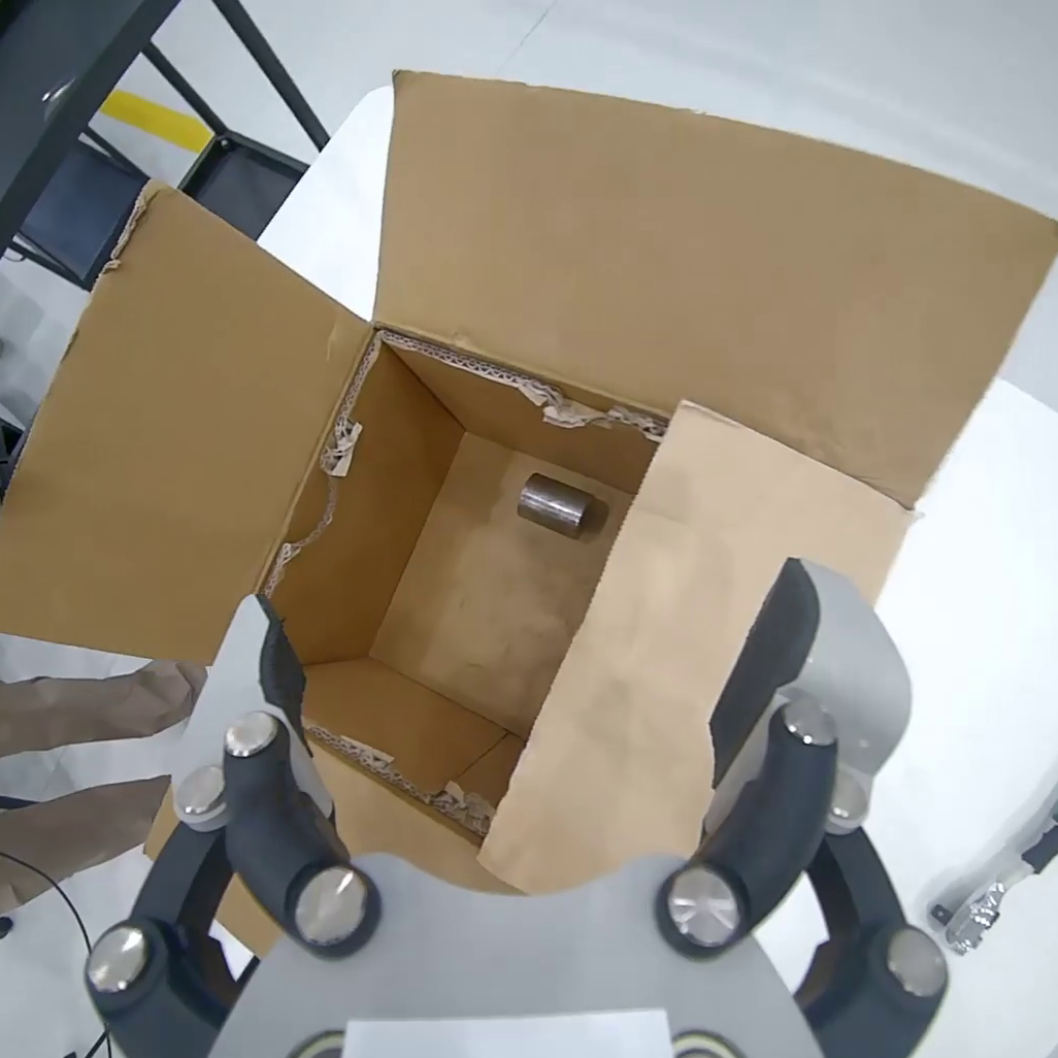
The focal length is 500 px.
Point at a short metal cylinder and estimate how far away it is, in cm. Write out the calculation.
Location: (561, 509)
Edges: (521, 491), (602, 525)
Apparent size = √((602 − 521)² + (525 − 491)²) = 88 px
Real size ≈ 7.3 cm
Depth = focal length × real size / apparent size = 500 × 7.3 / 88 = 41.5 cm
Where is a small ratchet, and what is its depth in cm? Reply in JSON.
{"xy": [1040, 847], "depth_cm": 30.2}
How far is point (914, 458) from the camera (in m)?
0.196
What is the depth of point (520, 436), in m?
0.380
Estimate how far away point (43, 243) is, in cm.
133.7
